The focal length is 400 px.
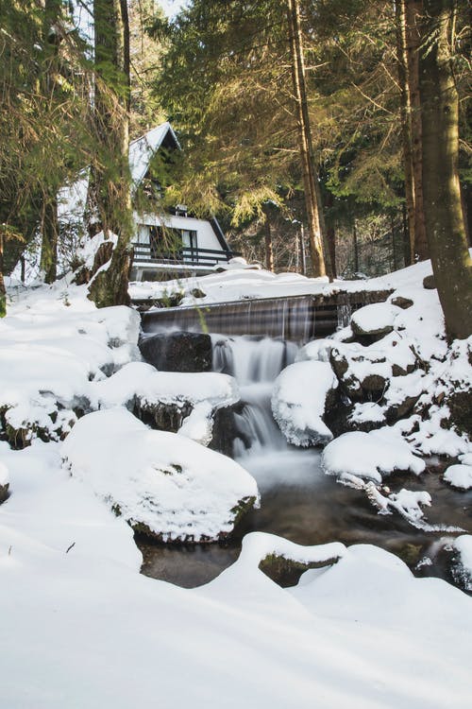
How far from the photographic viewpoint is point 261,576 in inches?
117

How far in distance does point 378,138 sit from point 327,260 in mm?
5480

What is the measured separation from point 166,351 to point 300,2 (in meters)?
10.3

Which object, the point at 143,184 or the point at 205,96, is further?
the point at 205,96

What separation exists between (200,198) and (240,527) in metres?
12.1

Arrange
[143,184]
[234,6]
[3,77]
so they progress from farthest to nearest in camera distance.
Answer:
[234,6]
[143,184]
[3,77]

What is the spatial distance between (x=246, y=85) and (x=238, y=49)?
2.85ft

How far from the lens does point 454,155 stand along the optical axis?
6.66 meters

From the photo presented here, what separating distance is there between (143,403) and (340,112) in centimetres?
1074

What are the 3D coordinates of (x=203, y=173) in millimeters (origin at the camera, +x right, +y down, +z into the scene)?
(-1068, -5928, 13180)

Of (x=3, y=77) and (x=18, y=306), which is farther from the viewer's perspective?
(x=18, y=306)

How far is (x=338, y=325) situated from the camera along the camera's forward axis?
908cm

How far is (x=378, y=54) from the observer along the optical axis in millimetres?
11094

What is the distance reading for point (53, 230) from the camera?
11.2 feet

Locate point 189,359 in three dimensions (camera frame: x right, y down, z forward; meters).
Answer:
(-1.02, 0.11, 8.80)

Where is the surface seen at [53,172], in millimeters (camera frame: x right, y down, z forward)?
(-1424, -1416, 3133)

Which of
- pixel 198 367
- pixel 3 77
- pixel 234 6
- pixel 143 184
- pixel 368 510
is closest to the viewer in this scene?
pixel 3 77

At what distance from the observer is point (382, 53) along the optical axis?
11062mm

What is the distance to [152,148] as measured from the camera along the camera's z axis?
11.6ft

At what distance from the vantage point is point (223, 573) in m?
3.18

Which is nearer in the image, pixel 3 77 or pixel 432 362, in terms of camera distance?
pixel 3 77

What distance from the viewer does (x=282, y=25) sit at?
11.4 meters

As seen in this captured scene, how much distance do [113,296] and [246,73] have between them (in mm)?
7381
